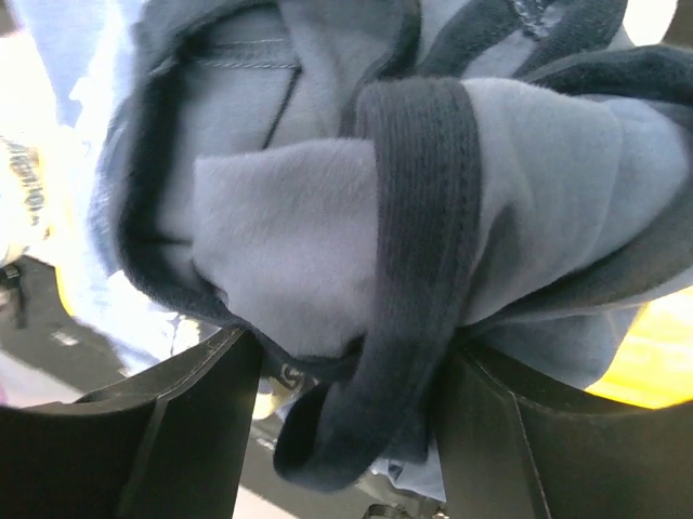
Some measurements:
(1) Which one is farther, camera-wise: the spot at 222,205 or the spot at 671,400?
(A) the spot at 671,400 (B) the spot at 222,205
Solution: A
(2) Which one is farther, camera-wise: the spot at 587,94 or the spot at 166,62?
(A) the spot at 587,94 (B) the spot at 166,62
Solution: B
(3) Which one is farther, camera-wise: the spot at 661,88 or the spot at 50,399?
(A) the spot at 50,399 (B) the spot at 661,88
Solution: A
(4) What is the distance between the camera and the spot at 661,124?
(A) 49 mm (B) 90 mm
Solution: B
